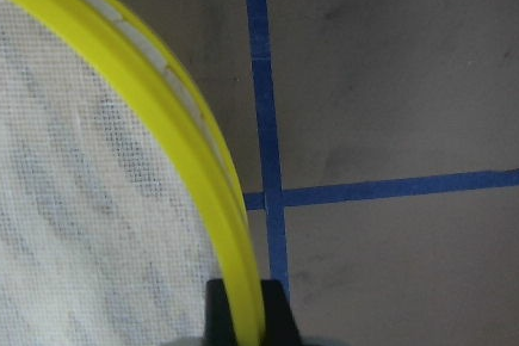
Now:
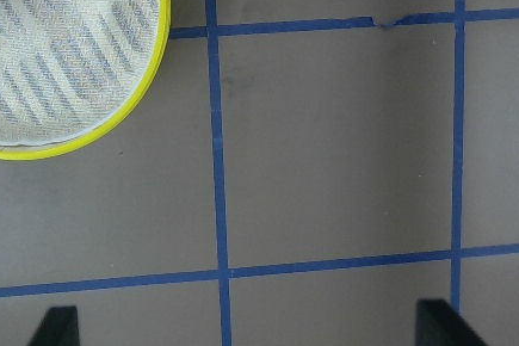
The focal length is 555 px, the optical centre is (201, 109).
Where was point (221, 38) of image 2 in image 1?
[289, 210]
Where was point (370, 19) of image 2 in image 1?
out of view
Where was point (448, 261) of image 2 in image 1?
out of view
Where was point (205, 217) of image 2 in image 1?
out of view
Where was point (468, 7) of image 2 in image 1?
out of view
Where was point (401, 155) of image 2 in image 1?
out of view
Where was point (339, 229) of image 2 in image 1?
out of view
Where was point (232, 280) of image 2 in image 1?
out of view
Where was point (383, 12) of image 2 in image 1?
out of view
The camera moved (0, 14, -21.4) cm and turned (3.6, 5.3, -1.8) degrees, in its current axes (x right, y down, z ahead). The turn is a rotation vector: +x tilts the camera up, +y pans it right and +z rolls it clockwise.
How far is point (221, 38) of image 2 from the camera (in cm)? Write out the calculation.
Same point in image 1: (289, 210)
Lens distortion: small
Without the rotation = (289, 210) rotated by (-3.6, -5.3, 1.8) degrees = (234, 247)
Parallax in y = 247 - 38 = 209 px
Pixels from centre = 247 - 109 = 138 px
Depth = (focal length × move down - pixels from centre × move ahead) / parallax = (555 × 14 - 138 × (-21.4)) / 209 = (7770 - (-2953.2)) / 209 = 10723.2 / 209 = 51.3 cm
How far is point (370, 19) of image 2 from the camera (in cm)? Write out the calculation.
Same point in image 1: out of view, so can't triangulate
Depth by eye ≈ 51.9 cm
